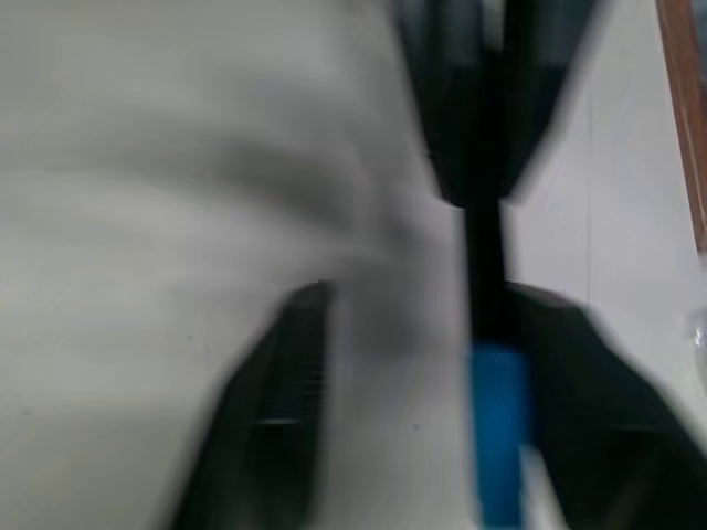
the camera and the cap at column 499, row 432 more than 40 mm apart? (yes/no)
yes
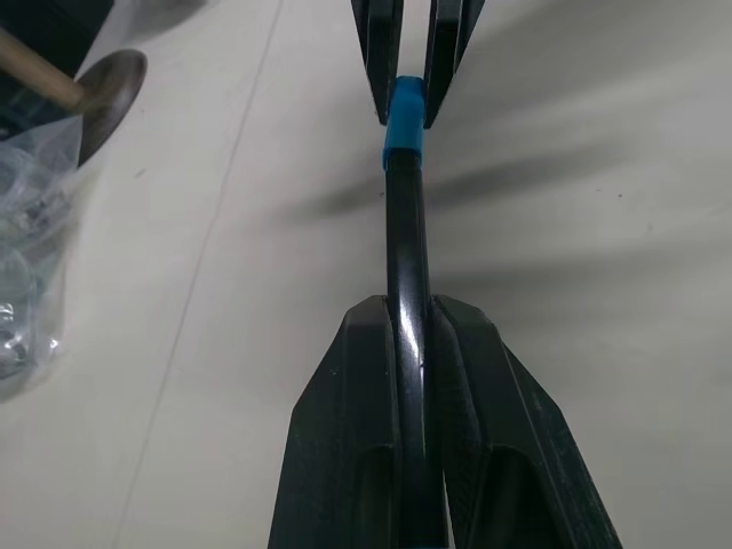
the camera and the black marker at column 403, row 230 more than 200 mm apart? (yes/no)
no
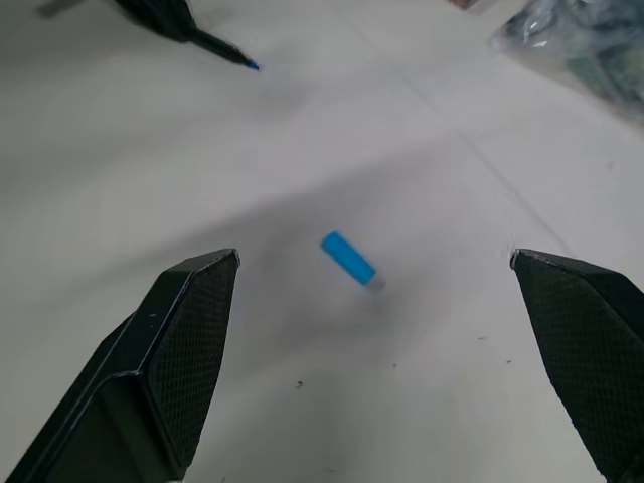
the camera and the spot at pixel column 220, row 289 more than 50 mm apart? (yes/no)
yes
